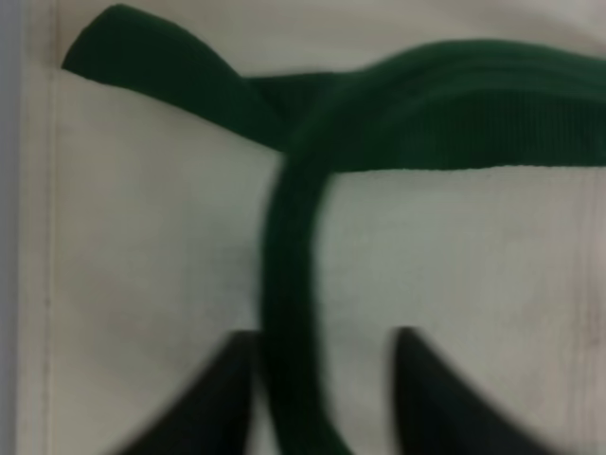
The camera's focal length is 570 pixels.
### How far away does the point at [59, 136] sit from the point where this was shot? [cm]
Approximately 27.1 centimetres.

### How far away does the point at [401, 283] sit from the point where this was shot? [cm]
Approximately 29.8 centimetres.

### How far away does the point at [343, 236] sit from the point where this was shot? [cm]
Approximately 29.5 centimetres.

